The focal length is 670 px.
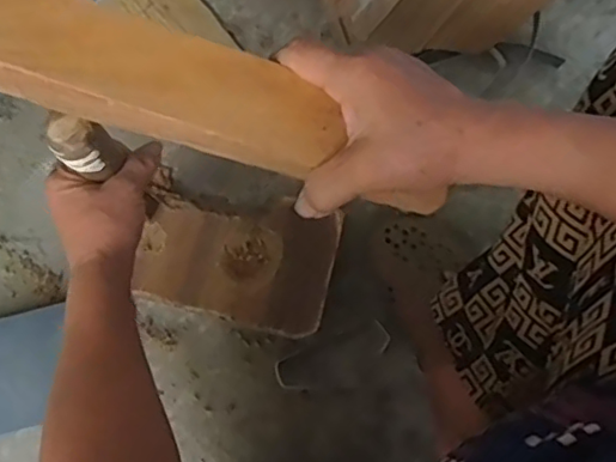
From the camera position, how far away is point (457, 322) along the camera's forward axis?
22.20 inches

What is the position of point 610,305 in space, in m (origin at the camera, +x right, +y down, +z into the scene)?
(0.166, 0.041, 0.406)

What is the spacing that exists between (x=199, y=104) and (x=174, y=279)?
0.963ft

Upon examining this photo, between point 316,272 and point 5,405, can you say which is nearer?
point 5,405

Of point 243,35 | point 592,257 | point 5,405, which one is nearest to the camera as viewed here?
point 592,257

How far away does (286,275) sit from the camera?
640 mm

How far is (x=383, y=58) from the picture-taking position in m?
0.356

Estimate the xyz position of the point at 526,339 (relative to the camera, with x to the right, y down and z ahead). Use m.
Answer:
(0.149, 0.074, 0.498)

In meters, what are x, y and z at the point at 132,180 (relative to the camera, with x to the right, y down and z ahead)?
(-0.122, -0.035, 0.453)

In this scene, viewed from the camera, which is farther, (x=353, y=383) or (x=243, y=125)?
(x=353, y=383)

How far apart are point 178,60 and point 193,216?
29.5 centimetres

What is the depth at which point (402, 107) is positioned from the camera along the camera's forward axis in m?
0.345

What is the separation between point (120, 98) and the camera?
0.334m

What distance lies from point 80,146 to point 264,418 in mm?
334

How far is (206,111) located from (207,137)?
0.013 m

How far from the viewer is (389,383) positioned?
0.647 m

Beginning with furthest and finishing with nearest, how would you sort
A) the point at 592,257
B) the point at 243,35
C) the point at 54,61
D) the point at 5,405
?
the point at 243,35, the point at 5,405, the point at 592,257, the point at 54,61

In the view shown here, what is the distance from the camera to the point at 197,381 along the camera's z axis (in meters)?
0.627

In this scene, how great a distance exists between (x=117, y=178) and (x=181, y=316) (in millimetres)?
214

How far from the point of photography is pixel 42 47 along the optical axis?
326mm

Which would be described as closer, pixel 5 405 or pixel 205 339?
pixel 5 405

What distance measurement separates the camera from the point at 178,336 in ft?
2.063

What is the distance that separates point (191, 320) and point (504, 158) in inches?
14.70
